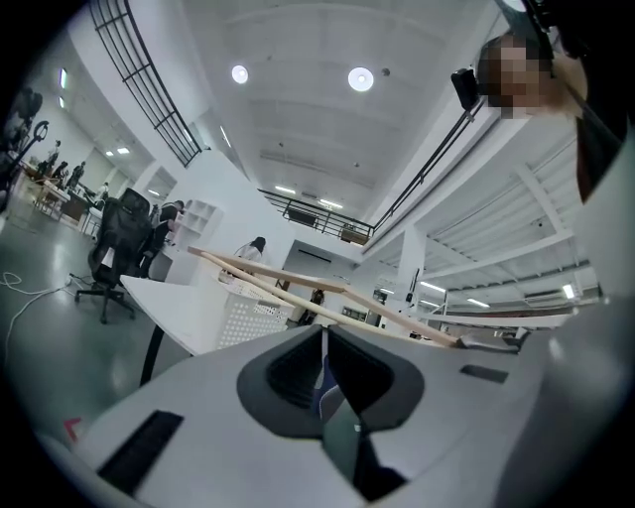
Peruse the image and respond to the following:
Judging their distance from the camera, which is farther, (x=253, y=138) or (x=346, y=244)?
(x=253, y=138)

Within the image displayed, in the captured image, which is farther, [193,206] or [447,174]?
[193,206]

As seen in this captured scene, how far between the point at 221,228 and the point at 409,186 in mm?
3961

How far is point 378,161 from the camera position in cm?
450.3

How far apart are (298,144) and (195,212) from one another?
14.596 ft

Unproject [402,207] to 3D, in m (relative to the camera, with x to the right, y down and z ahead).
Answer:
(1.345, -0.730, 2.170)

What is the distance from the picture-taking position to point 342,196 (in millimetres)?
6840

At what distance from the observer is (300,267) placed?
16.845ft

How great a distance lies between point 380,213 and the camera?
5.662 metres

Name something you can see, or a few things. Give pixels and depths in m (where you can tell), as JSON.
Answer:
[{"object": "basket", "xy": [254, 315], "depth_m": 0.367}, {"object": "hanger", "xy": [327, 296]}]

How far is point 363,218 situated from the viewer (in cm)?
741.7

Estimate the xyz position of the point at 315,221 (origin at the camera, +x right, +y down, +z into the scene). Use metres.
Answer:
(-0.117, -1.031, 4.830)

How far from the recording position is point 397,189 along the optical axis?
13.764 ft

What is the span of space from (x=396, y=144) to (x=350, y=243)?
3.464 meters

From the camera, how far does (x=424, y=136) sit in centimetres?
246.2

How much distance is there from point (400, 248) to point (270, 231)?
8.697 ft

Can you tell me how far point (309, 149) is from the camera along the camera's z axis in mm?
5018
